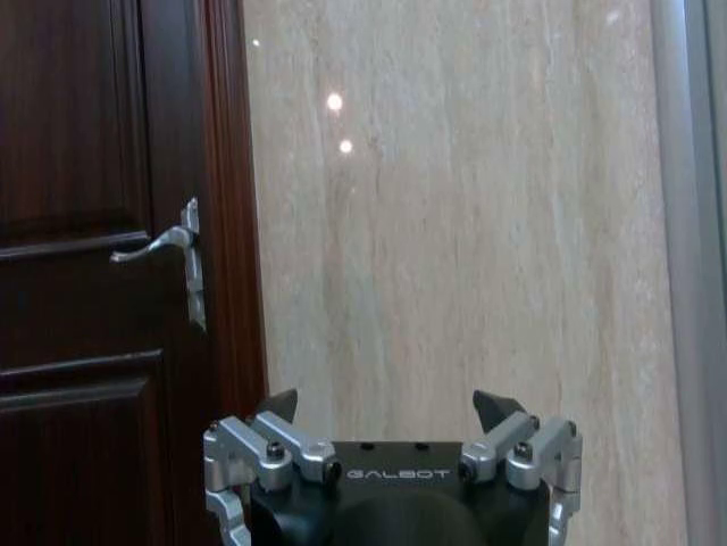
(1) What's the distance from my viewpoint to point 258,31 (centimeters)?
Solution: Roughly 46.0 cm.
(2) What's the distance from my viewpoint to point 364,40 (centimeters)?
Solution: Roughly 45.6 cm.
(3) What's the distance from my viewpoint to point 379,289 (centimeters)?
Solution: Roughly 45.4 cm.
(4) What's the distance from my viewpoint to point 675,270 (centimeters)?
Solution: Roughly 44.3 cm.
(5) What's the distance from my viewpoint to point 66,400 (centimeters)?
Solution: Roughly 55.8 cm.
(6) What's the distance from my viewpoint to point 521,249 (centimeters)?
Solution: Roughly 45.0 cm.
